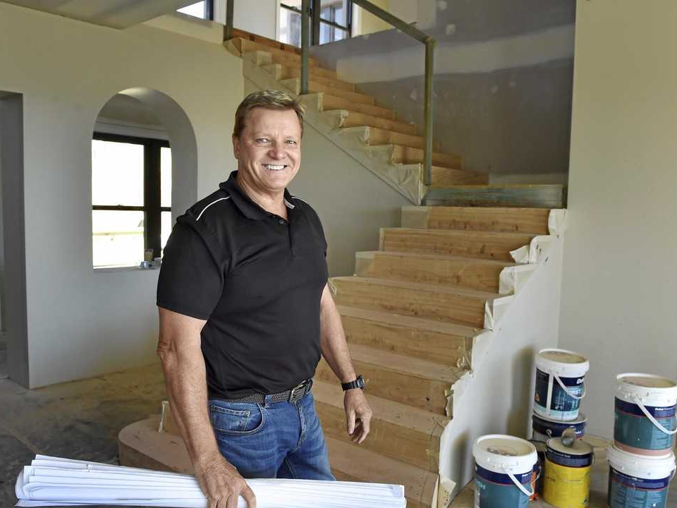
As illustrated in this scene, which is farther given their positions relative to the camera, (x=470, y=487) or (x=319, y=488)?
(x=470, y=487)

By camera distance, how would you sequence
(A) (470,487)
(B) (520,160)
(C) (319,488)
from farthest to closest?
1. (B) (520,160)
2. (A) (470,487)
3. (C) (319,488)

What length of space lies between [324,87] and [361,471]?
12.0 ft

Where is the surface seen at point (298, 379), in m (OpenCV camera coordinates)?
(-0.10, 0.32, 1.54)

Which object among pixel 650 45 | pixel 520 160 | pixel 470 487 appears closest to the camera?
pixel 470 487

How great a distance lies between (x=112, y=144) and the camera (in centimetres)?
838

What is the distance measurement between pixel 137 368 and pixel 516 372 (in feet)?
9.88

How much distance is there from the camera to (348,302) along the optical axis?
3554 mm

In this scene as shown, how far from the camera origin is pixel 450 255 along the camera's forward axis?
365 centimetres

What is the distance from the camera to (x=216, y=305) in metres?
1.35

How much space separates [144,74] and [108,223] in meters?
4.88

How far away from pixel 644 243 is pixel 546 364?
1032 millimetres

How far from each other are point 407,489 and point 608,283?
1.81m

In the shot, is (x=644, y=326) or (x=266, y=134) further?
(x=644, y=326)

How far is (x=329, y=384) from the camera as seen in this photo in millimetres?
3146

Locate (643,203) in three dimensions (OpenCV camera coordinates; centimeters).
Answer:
(171, -28, 339)

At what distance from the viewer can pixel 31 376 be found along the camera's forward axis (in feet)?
13.6

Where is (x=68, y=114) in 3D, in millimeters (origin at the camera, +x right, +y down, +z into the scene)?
(-1907, -982, 4200)

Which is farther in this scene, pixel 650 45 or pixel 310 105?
pixel 310 105

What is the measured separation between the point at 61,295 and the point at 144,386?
883 mm

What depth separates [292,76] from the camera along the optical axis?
5.20 meters

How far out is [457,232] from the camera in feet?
12.2

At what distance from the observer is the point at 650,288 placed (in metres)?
3.39
